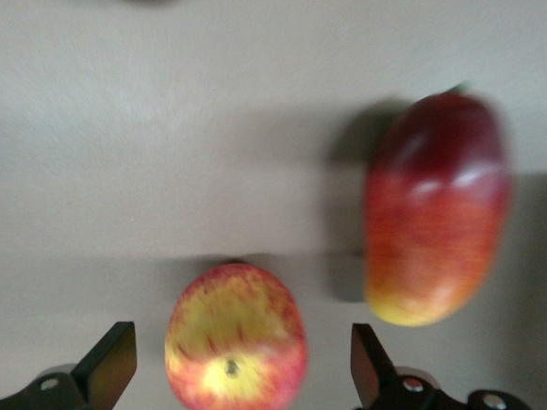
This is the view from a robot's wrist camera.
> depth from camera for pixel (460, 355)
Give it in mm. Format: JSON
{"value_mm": 245}
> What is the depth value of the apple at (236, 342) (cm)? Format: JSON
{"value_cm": 15.9}
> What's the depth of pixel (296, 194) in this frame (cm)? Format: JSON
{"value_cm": 21.4}
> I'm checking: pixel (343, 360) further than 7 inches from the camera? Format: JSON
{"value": true}
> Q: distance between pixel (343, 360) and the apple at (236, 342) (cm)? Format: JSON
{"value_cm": 11.1}
